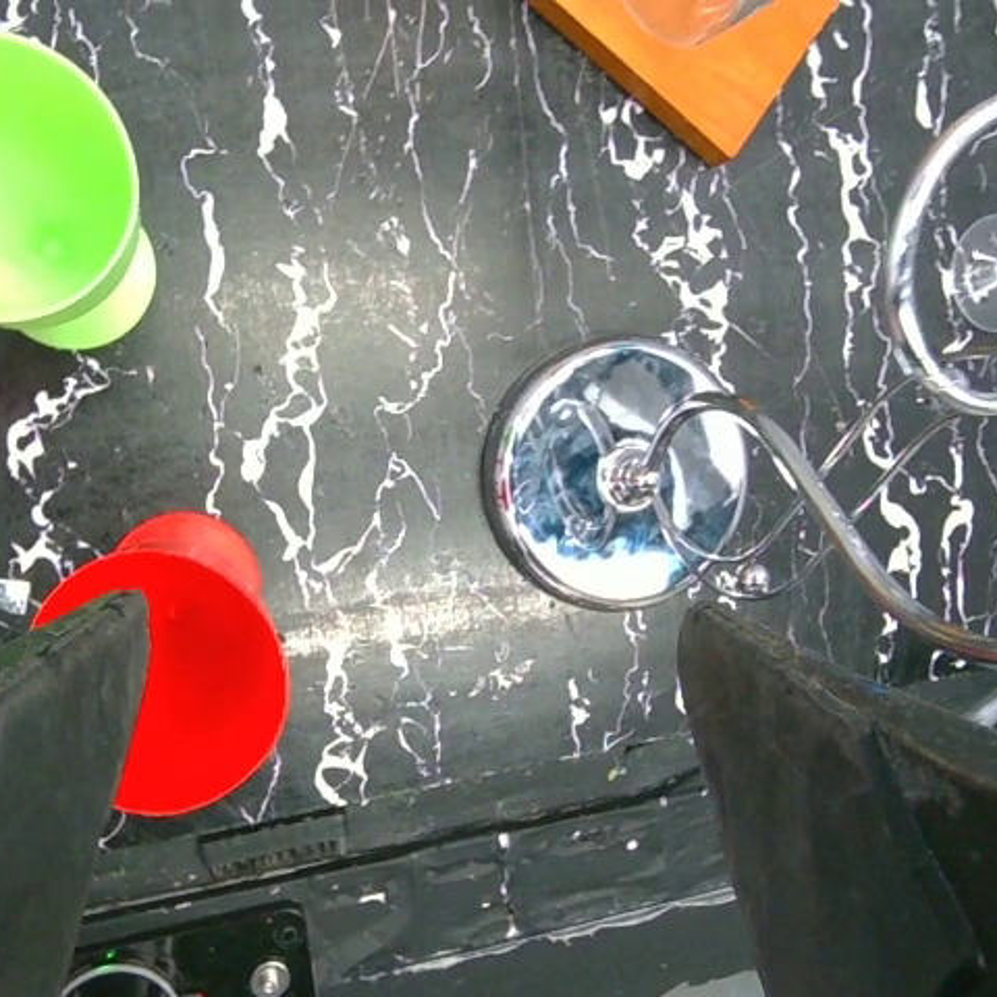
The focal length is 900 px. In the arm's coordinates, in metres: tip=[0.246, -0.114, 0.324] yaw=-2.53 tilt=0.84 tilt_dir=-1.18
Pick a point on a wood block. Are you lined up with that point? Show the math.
Wood block: at (707, 88)
Going straight down, the gripper lands at: (272, 503)
Error right in the image ≈ 0.219 m
Error up in the image ≈ 0.213 m
Image right, in the arm's axes = (cos(yaw), sin(yaw)) = (cos(-2.53), sin(-2.53)) = (-0.819, -0.574)
Image up, in the arm's axes = (-sin(yaw), cos(yaw)) = (0.574, -0.819)
Move = error right × image right + error up × image up = 0.219 × (-0.819, -0.574) + 0.213 × (0.574, -0.819) = (-0.057, -0.300) m
Target = tip + move = (0.246, -0.114) + (-0.057, -0.300) = (0.189, -0.414) m
Length of the move = √((-0.057)² + (-0.300)²) = 0.305 m
Lined up (within 0.02 m)? 0.305 ≥ 0.02, so no
